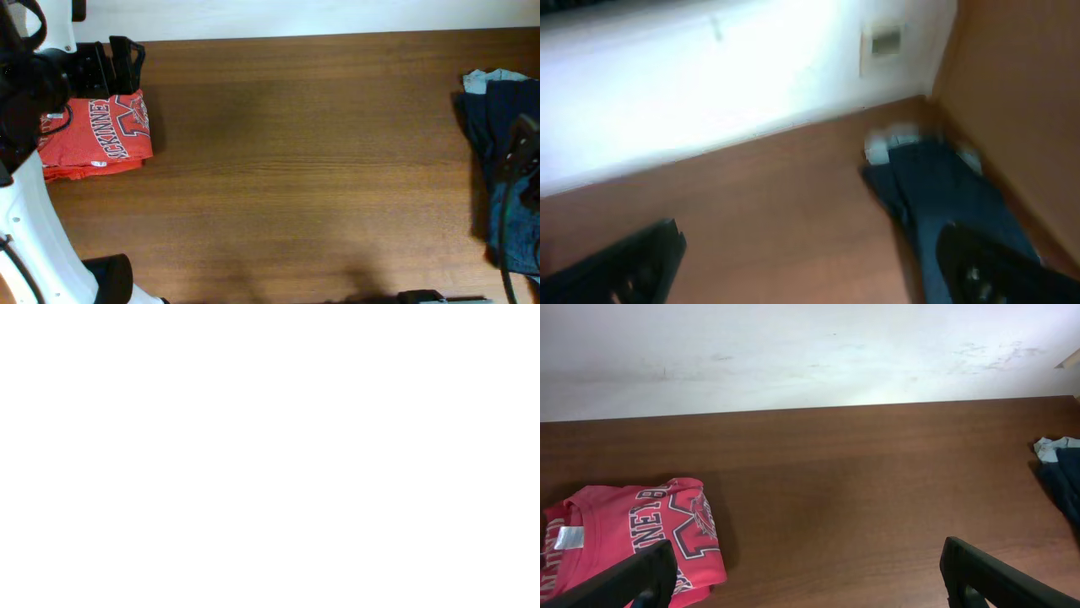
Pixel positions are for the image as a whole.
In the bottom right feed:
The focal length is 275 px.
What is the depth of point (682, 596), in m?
0.458
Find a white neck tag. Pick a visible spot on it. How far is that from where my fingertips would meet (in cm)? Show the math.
Where the fingertips would meet: pixel (808, 553), depth: about 9.5 cm
White neck tag: pixel (565, 537), depth: about 38.8 cm
Forward = object depth - fingertip depth = 38.8 - 9.5 = 29.3 cm
Right of the fingertips: about -35.0 cm
Down from the fingertips: about 8.4 cm
Distance = sqrt(forward^2 + right^2 + down^2) = sqrt(29.3^2 + (-35.0)^2 + 8.4^2) = 46.4 cm
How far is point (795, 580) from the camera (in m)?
0.517
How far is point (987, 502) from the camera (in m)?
0.661
